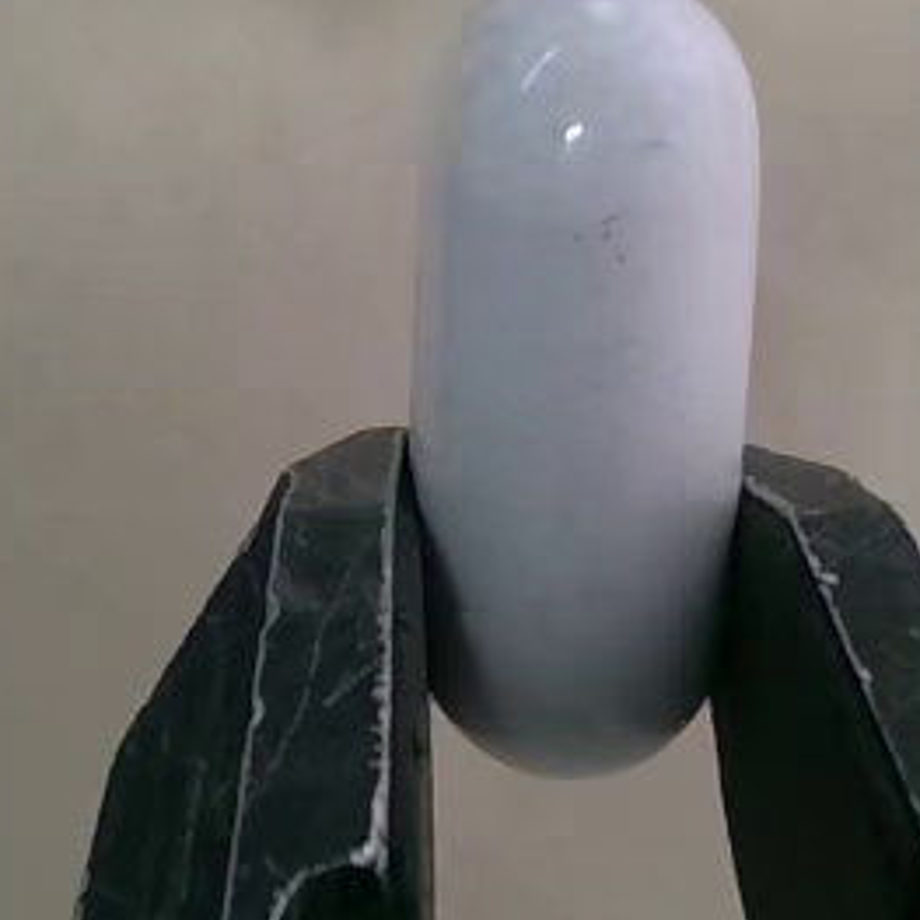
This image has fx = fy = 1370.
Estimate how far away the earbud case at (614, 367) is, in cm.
8.2
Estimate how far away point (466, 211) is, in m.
0.080
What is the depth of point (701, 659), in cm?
8.4
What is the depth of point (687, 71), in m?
0.079
